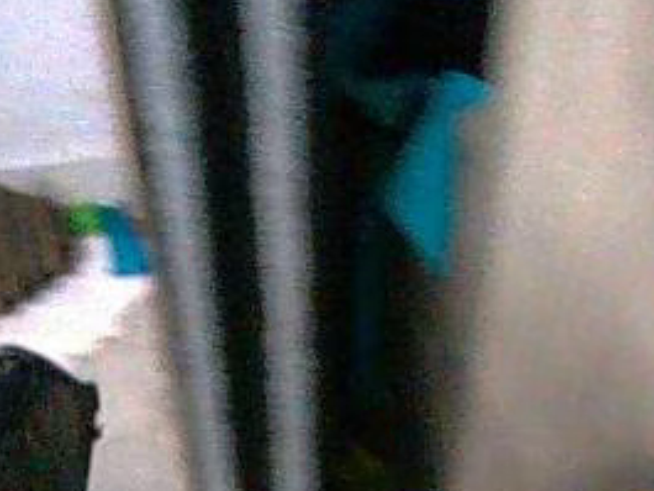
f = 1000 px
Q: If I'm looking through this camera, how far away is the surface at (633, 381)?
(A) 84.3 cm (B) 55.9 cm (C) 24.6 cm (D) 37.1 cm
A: B
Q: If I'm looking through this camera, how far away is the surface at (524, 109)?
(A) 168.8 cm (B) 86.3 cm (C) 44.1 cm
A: C
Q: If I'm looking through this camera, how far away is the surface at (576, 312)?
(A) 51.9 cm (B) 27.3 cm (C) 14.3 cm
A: A
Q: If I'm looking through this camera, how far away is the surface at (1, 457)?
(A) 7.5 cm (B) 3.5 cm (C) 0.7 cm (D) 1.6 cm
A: A
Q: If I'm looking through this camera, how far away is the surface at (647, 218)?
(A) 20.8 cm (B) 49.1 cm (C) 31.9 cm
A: B
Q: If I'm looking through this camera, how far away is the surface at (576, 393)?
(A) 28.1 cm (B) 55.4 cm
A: B
